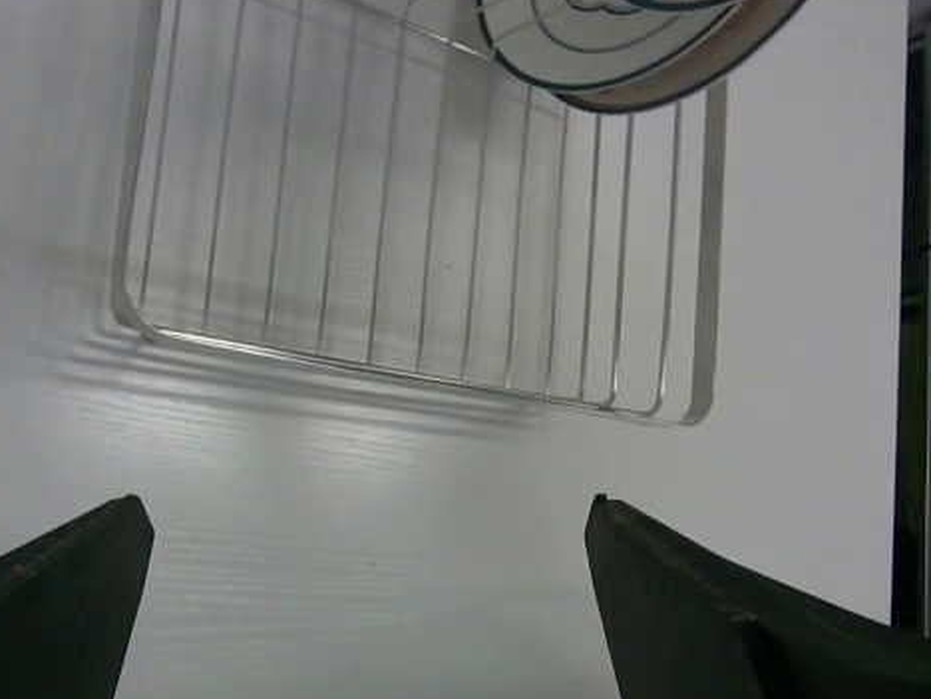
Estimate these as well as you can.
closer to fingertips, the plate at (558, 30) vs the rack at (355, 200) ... the rack
